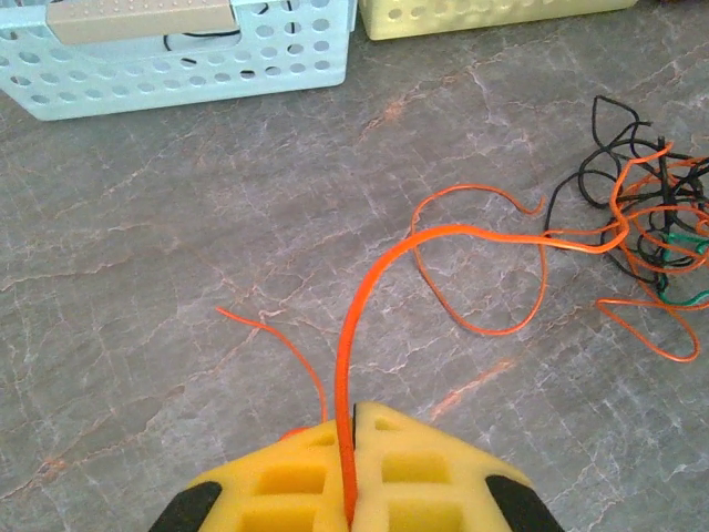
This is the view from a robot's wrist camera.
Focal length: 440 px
From the lens, the spot at (120, 161) is about 26.2 cm away.
The camera is separated from the spot at (591, 348) by 23.4 cm.
Measured from the camera, the closer of the spot at (548, 53) and the spot at (68, 261) is the spot at (68, 261).
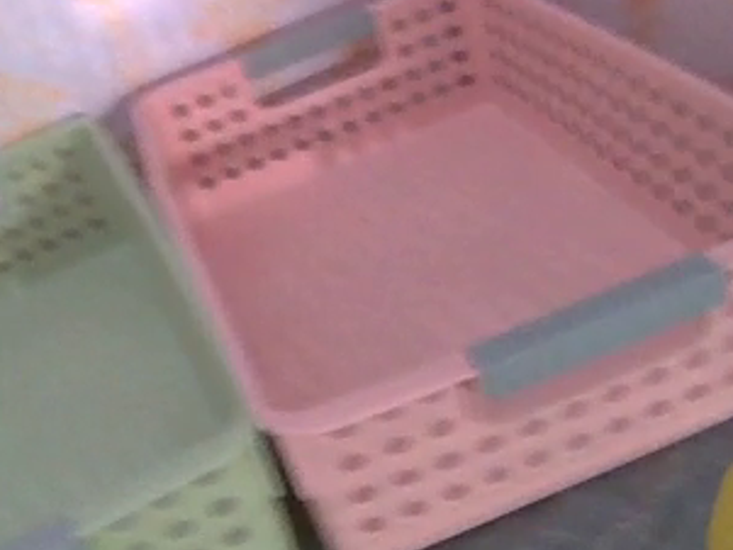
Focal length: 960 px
From the lens, the spot at (198, 380) is about 43.0 cm away.
The camera is separated from the spot at (407, 393) by 28.3 cm.
Measured from the camera, the closer of the spot at (583, 539) and the spot at (200, 37) is the spot at (583, 539).
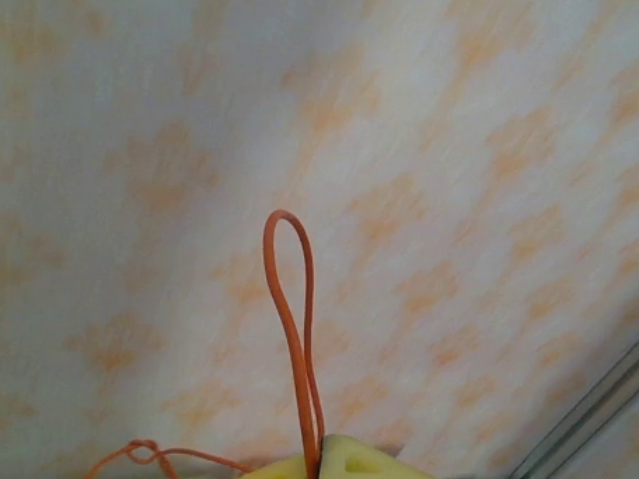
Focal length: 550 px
From the lens, the spot at (407, 355) is about 46.1 cm away.
The camera is separated from the spot at (353, 240) by 35.5 cm.
Measured from the camera, the closer of the spot at (163, 123) and the spot at (90, 427) is the spot at (163, 123).
